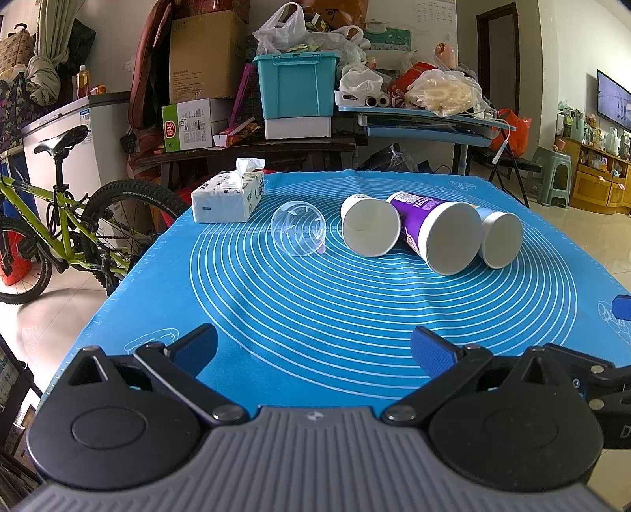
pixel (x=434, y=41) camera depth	1.156 m.
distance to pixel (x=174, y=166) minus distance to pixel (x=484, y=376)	1.046 m.
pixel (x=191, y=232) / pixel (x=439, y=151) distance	1.441 m.
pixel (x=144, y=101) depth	0.976 m.
